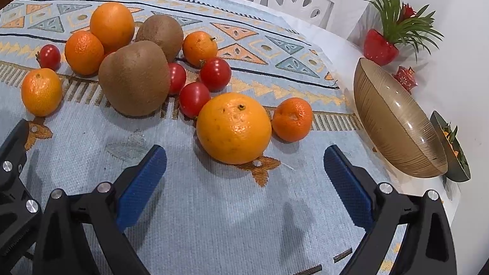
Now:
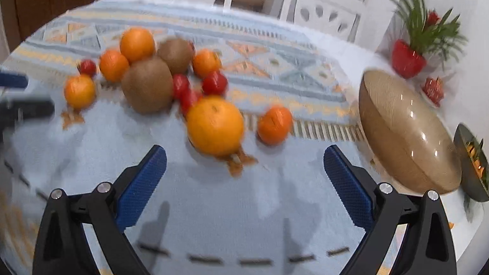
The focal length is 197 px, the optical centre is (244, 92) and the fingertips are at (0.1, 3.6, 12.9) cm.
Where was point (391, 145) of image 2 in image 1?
[393, 134]
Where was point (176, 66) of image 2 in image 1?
[167, 51]
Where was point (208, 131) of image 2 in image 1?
[233, 133]
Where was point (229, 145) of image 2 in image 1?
[257, 147]
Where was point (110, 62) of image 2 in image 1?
[80, 48]
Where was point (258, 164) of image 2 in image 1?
[282, 166]
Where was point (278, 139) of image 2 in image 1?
[302, 135]
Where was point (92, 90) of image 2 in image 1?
[58, 88]
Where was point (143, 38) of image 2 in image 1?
[122, 15]
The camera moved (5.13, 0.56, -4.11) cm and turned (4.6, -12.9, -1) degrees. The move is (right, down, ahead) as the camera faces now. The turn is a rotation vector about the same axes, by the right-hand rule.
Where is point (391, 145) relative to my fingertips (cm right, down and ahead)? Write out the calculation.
Same point in image 1: (393, 134)
Lens distortion: too large to triangulate
Estimated depth ≈ 17.1 cm
Right of the camera ≈ 16.8 cm
Down from the camera ≈ 6.1 cm
Offset = (right, down, depth) − fingertips = (16.8, 6.1, 17.1) − (0.1, 3.6, 12.9) = (16.7, 2.5, 4.2) cm
Between the fingers? no
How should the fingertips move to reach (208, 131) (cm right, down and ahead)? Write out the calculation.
Same point in image 1: (233, 133)
Lens distortion: small
Without the rotation = (233, 133) rotated by (-4.6, 12.9, 1) degrees = (277, 151)
Disparity in x = 277 − 208 = 69 px
Pixels from centre = 277 − 244 = 33 px
Depth = (focal length × move right − pixels from centre × move ahead) / disparity = (197 × 5.13 − 33 × (-4.11)) / 69 = (1010.61 − (-135.63)) / 69 = 1146.24 / 69 = 16.6 cm
Right of the camera = (x − centre x) × depth / focal length = (208 − 244) × 16.6 / 197 = -3.0 cm
Down from the camera = (y − centre y) × depth / focal length = (131 − 92) × 16.6 / 197 = 3.3 cm
Offset = (right, down, depth) − fingertips = (-3.0, 3.3, 16.6) − (0.1, 3.6, 12.9) = (-3.1, -0.3, 3.7) cm
Between the fingers? no
